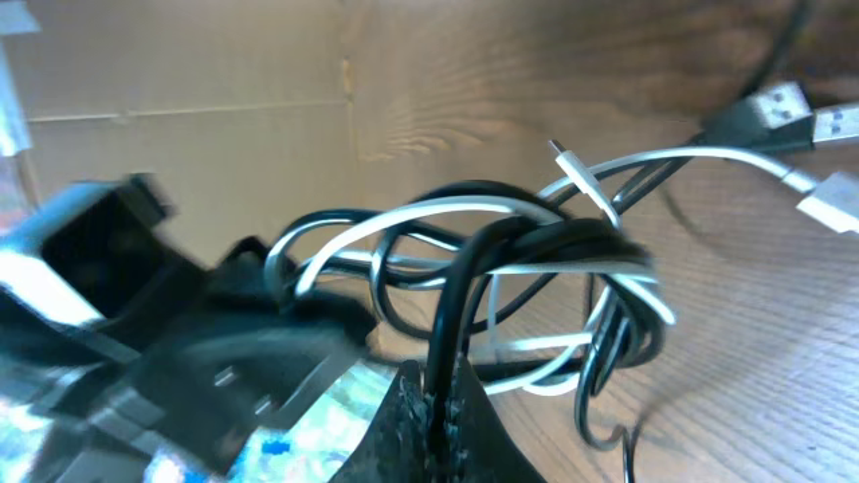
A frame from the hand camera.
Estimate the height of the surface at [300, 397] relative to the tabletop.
190mm
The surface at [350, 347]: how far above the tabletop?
170mm
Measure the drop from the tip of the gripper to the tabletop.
164mm
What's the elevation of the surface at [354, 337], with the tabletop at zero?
168mm
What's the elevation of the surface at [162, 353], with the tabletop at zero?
238mm
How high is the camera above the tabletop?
188mm
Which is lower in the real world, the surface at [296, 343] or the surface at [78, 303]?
The surface at [296, 343]
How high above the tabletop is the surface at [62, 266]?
260mm
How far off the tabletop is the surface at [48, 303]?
272mm
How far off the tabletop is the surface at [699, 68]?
0mm
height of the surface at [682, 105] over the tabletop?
0mm
